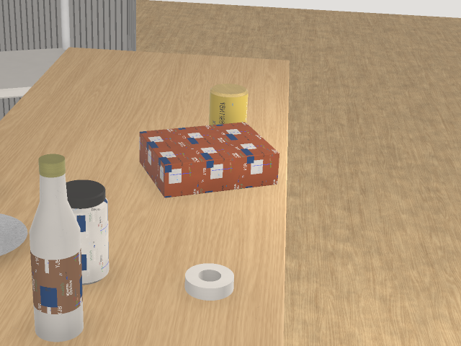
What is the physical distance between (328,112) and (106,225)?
2795mm

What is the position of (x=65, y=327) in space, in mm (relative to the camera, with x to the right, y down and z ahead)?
(-202, 189, 1039)

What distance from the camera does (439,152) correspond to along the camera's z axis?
346.1cm

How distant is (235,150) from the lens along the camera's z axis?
148.2 cm

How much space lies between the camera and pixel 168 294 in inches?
45.48

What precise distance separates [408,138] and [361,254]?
109.1 centimetres

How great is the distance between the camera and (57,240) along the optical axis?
3.249ft

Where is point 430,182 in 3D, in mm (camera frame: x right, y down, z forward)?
(748, 34, 3181)

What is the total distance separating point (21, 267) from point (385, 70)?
3562mm

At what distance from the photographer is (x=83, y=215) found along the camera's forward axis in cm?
112.0

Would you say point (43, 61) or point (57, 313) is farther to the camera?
point (43, 61)

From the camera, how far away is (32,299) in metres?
1.13

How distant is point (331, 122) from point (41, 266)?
2.83m

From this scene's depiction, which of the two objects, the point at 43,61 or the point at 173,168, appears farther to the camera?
the point at 43,61

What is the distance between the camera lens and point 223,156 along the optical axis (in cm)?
145.6

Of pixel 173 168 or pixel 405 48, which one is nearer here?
pixel 173 168

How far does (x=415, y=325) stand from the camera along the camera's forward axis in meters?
2.29
